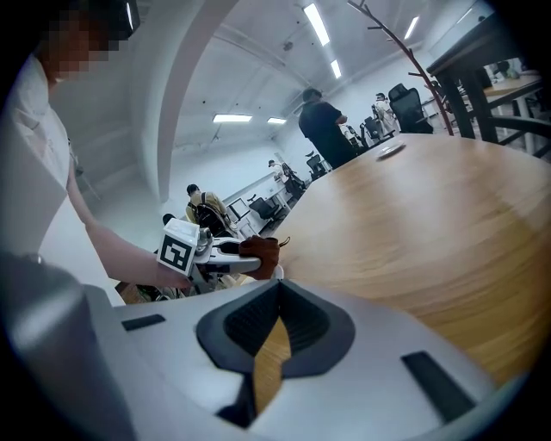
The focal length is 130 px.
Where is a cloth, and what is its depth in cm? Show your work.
Pixel: (263, 254)
Opposite edges: (239, 255), (278, 259)
Size in pixels = √((278 - 239)² + (259 - 255)²) = 39 px
Actual size ≈ 7.6 cm
Distance = focal length · actual size / size in pixels = 130 · 7.6 / 39 = 25.3 cm
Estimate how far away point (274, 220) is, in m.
4.080
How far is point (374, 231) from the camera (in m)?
0.207
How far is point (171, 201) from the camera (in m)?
2.315
